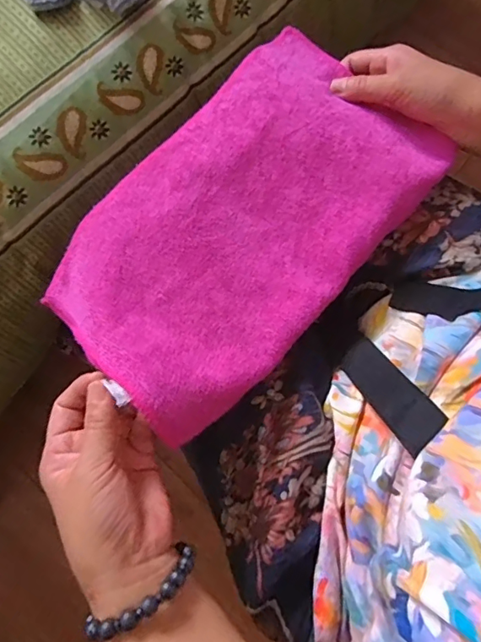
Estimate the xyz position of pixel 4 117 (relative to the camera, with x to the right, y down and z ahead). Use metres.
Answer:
(-0.211, -0.184, 0.407)

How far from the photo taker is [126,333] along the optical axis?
0.336 metres

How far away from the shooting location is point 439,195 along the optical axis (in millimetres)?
404

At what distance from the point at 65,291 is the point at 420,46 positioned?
0.969 metres

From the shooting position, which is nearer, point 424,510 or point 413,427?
point 424,510

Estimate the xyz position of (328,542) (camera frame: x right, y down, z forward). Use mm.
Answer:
(59, 147, 372)

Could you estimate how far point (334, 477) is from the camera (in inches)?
14.58

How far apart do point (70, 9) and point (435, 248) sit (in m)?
0.391

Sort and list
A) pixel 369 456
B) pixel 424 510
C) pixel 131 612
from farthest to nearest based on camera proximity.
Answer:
pixel 369 456
pixel 131 612
pixel 424 510

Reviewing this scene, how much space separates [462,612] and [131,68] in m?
0.458

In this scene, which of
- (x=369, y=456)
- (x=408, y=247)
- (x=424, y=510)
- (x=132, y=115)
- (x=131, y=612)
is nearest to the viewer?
(x=424, y=510)

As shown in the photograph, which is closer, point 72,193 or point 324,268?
point 324,268

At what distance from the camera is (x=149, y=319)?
34.9cm

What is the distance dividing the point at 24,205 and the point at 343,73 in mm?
311

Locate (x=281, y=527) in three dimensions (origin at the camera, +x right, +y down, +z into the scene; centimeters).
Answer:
(2.7, 13.7, 36.9)

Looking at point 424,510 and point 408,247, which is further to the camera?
point 408,247

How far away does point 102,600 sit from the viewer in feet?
0.976

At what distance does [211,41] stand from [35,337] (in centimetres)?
36.6

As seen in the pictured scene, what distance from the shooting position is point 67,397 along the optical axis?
346mm

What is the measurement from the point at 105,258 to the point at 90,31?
0.778 feet

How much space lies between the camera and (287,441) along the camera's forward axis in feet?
1.225

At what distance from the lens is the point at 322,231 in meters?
0.380

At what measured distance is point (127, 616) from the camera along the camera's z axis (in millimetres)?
293
